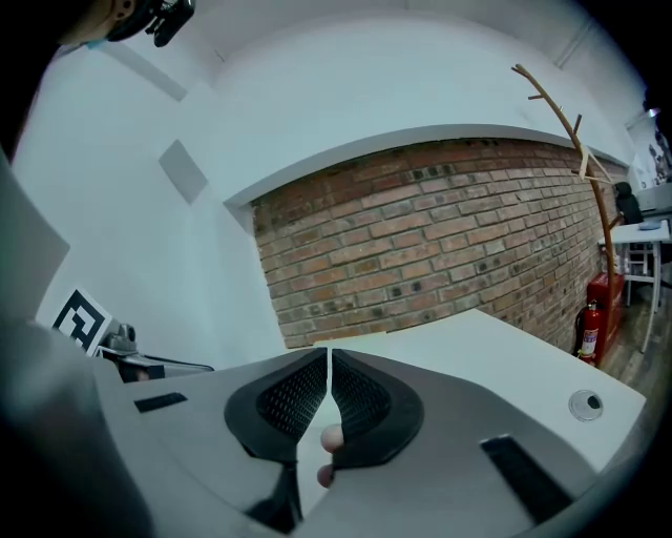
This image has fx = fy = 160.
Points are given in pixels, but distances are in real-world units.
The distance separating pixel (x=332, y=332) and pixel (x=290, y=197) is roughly 22.5 inches.
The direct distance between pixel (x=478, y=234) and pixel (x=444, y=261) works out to 7.1 inches.
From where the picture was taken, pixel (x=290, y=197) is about 24.0 inches away.
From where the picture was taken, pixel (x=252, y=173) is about 18.8 inches away.
